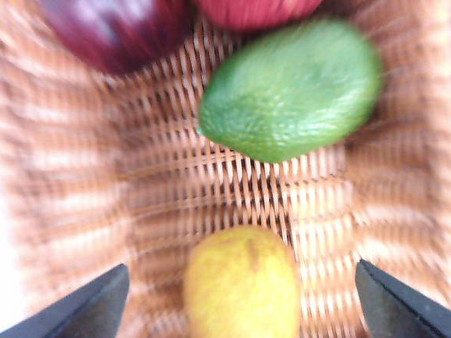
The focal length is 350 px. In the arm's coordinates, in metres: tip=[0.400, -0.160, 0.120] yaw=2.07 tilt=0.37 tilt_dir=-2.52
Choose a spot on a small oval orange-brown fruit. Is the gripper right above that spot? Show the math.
Small oval orange-brown fruit: at (242, 295)
Going straight down, the gripper lands at: (250, 254)
Offset right in the picture ≈ -0.004 m
Offset up in the picture ≈ -0.017 m
Picture right, in the arm's axes = (cos(yaw), sin(yaw)) = (cos(2.07), sin(2.07)) = (-0.479, 0.878)
Picture up, in the arm's axes = (-sin(yaw), cos(yaw)) = (-0.878, -0.479)
Move = offset right · picture right + offset up · picture up = -0.004 · (-0.479, 0.878) + (-0.017) · (-0.878, -0.479) = (0.017, 0.005) m
Target = tip + move = (0.400, -0.160) + (0.017, 0.005) = (0.417, -0.155) m
Length of the move = √(0.017² + 0.005²) = 0.018 m
Lined up (within 0.02 m)? 0.018 < 0.02, so yes
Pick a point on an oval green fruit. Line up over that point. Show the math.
Oval green fruit: at (291, 91)
Going straight down, the gripper lands at: (250, 254)
Offset right in the picture ≈ 0.018 m
Offset up in the picture ≈ 0.069 m
Picture right, in the arm's axes = (cos(yaw), sin(yaw)) = (cos(2.07), sin(2.07)) = (-0.479, 0.878)
Picture up, in the arm's axes = (-sin(yaw), cos(yaw)) = (-0.878, -0.479)
Move = offset right · picture right + offset up · picture up = 0.018 · (-0.479, 0.878) + 0.069 · (-0.878, -0.479) = (-0.069, -0.017) m
Target = tip + move = (0.400, -0.160) + (-0.069, -0.017) = (0.331, -0.177) m
Length of the move = √((-0.069)² + (-0.017)²) = 0.071 m
Already lined up (within 0.02 m)? 0.071 ≥ 0.02, so no
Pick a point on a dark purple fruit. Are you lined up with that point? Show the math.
Dark purple fruit: at (114, 32)
Going straight down, the gripper lands at: (250, 254)
Offset right in the picture ≈ -0.056 m
Offset up in the picture ≈ 0.096 m
Picture right, in the arm's axes = (cos(yaw), sin(yaw)) = (cos(2.07), sin(2.07)) = (-0.479, 0.878)
Picture up, in the arm's axes = (-sin(yaw), cos(yaw)) = (-0.878, -0.479)
Move = offset right · picture right + offset up · picture up = -0.056 · (-0.479, 0.878) + 0.096 · (-0.878, -0.479) = (-0.057, -0.095) m
Target = tip + move = (0.400, -0.160) + (-0.057, -0.095) = (0.343, -0.255) m
Length of the move = √((-0.057)² + (-0.095)²) = 0.111 m
Lined up (within 0.02 m)? 0.111 ≥ 0.02, so no
